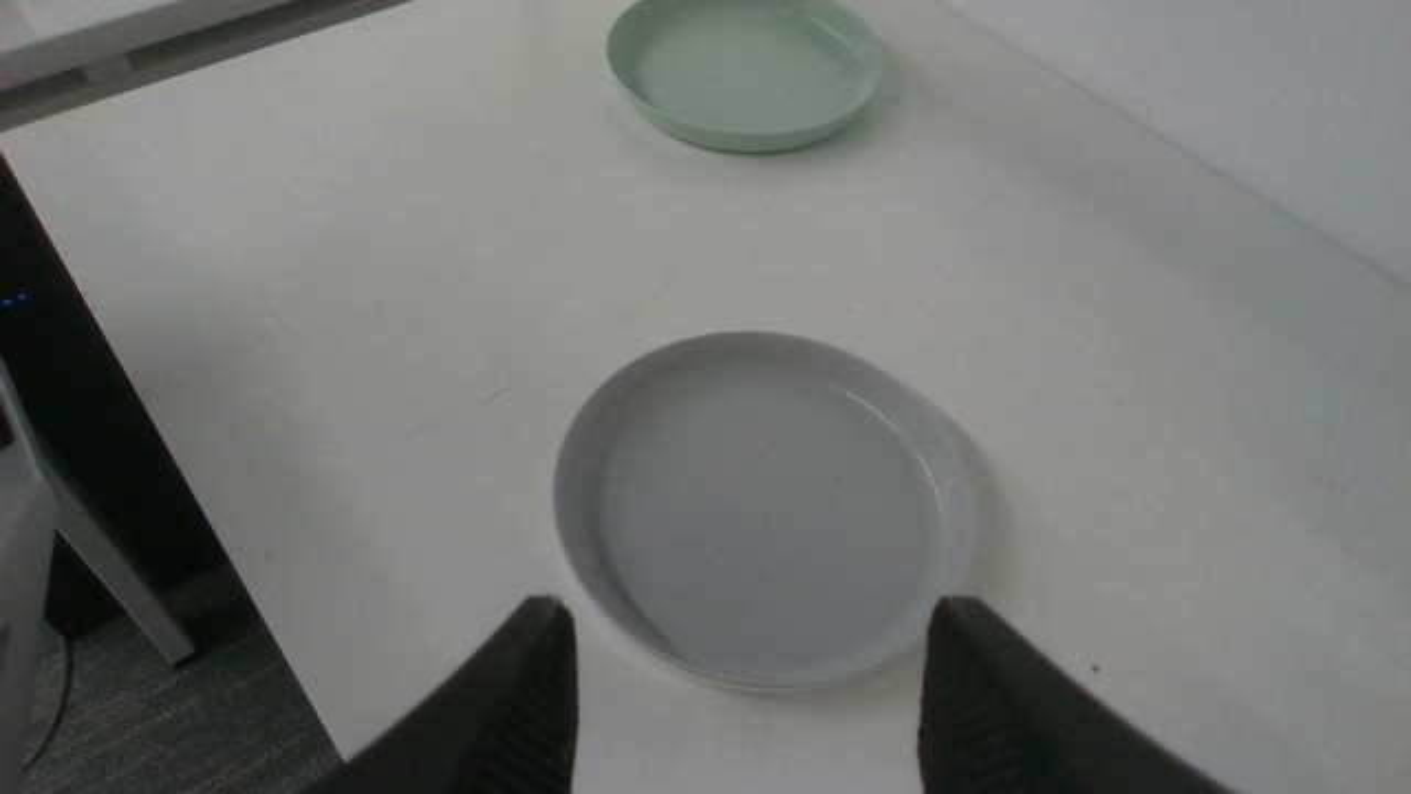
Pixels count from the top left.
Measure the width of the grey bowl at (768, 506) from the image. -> 187 millimeters.
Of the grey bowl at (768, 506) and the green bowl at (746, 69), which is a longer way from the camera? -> The green bowl.
